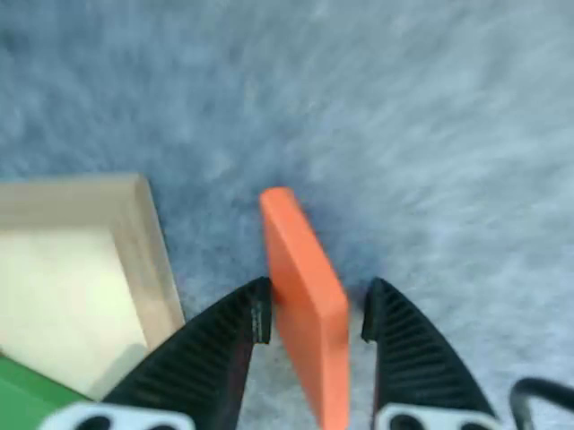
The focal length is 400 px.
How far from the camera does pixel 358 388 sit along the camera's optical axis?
0.14 meters

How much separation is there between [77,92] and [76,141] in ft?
0.04

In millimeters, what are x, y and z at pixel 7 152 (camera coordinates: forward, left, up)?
(106, 76, 16)

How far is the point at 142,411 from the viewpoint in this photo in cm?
7.5

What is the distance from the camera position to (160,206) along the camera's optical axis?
11.2 centimetres

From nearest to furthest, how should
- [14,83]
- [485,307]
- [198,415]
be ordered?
[198,415] → [14,83] → [485,307]

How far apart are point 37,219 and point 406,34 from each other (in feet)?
0.34

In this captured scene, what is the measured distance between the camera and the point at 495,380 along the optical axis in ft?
0.45

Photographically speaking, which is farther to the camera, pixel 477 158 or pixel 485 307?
pixel 485 307

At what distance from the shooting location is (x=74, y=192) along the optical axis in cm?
10.4

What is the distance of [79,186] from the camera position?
10.5cm

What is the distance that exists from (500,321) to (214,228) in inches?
3.65

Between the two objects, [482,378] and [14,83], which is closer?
[14,83]

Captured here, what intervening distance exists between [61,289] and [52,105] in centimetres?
5.5

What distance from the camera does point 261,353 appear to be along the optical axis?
13.4 cm

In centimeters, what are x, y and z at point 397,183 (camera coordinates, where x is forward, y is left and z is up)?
(10.7, -2.6, 0.9)

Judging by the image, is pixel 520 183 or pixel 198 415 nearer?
pixel 198 415

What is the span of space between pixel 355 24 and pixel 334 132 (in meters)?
0.03

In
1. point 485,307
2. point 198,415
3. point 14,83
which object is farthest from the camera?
point 485,307

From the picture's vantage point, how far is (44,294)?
0.12m

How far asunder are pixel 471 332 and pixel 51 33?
0.14 metres

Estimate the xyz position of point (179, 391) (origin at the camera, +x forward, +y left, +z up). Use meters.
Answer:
(0.082, 0.024, -0.035)

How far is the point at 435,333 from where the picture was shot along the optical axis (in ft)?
0.32
